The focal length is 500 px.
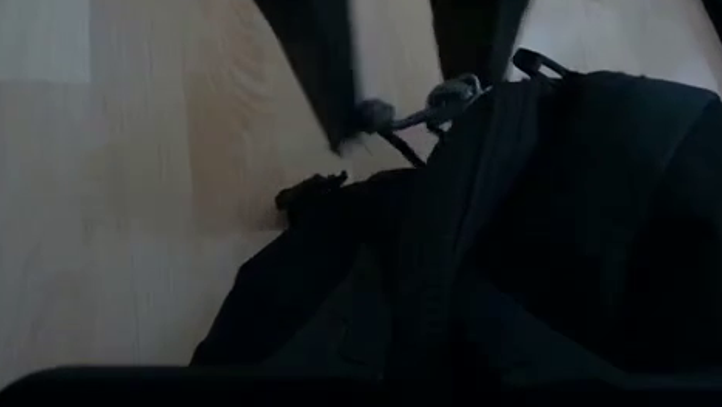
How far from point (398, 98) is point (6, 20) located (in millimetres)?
210

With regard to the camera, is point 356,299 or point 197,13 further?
point 197,13

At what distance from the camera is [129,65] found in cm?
24.7

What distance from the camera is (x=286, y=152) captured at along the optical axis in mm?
271

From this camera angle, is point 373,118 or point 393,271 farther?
point 373,118

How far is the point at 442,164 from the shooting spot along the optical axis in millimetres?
115

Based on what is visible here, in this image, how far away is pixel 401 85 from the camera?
1.053 feet

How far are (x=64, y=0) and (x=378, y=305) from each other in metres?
0.25

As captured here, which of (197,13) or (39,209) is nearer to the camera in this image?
(39,209)

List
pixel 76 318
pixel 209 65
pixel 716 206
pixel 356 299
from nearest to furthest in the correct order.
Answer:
1. pixel 356 299
2. pixel 716 206
3. pixel 76 318
4. pixel 209 65

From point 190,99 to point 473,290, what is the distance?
0.21 meters

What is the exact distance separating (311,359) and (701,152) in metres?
0.13

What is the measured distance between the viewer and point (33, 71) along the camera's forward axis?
0.23 meters

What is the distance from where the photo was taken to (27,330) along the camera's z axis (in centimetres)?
19.6

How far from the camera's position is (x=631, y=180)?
5.31 inches

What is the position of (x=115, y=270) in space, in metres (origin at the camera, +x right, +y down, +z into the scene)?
(-0.106, 0.029, 0.217)

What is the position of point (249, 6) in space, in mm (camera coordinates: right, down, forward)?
(-66, -116, 290)

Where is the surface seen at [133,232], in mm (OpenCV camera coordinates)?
(-102, 13, 225)

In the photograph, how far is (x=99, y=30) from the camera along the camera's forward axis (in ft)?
0.81

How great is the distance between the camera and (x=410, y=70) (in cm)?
32.9

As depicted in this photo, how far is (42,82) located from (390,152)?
182 mm

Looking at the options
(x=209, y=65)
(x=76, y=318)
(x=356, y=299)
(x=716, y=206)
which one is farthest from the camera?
(x=209, y=65)

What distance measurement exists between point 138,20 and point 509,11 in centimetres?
19.4
